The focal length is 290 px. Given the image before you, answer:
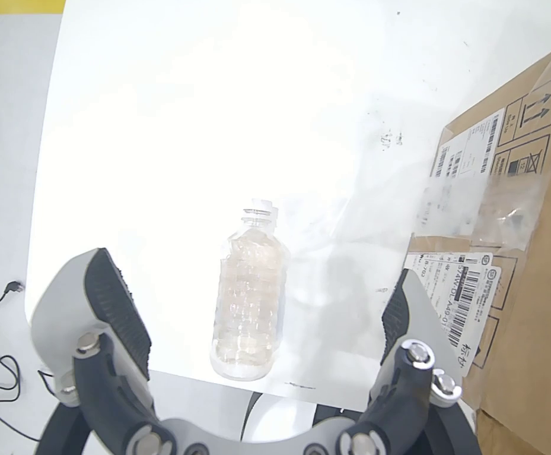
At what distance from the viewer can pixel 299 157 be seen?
32.9 centimetres

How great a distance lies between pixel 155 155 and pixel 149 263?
126 mm

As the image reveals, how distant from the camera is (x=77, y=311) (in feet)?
0.25

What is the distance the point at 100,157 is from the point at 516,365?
416mm

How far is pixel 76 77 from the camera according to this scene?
0.33 m

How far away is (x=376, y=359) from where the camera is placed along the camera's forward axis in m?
0.32

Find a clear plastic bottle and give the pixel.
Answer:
[248, 326]

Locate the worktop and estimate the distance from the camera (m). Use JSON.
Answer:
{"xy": [187, 91], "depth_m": 0.332}

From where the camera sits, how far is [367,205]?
0.33 m

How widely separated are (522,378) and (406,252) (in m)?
0.20

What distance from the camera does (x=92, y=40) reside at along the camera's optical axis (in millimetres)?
334

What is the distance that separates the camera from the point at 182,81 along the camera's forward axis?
1.090 feet

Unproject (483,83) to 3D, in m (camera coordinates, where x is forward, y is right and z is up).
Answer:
(0.328, 0.230, 0.159)

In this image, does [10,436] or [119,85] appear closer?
[119,85]

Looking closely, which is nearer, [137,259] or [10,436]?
[137,259]

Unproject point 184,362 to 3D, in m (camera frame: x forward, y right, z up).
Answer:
(0.321, -0.110, -0.163)

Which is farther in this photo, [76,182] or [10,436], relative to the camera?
[10,436]

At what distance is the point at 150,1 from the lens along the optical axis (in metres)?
0.34

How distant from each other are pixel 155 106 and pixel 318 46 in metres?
0.20
